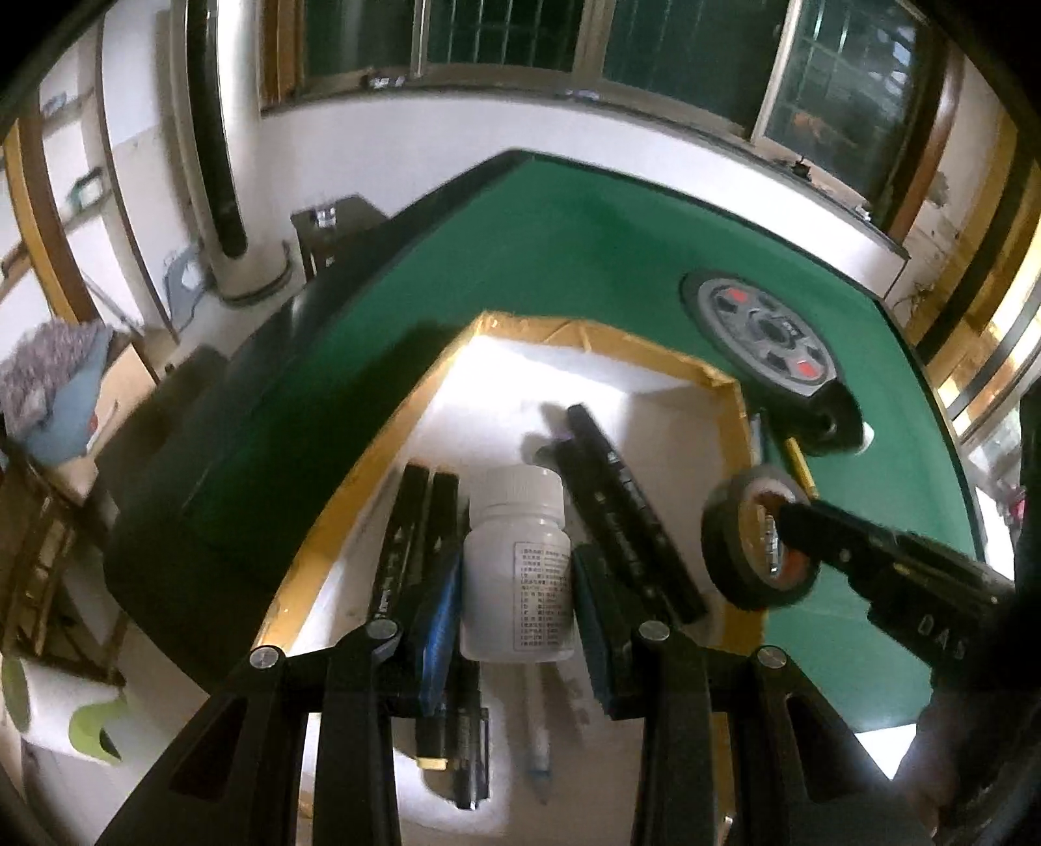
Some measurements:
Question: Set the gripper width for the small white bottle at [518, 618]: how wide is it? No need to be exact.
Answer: 3 centimetres

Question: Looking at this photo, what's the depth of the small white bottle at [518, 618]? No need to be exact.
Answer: 10 centimetres

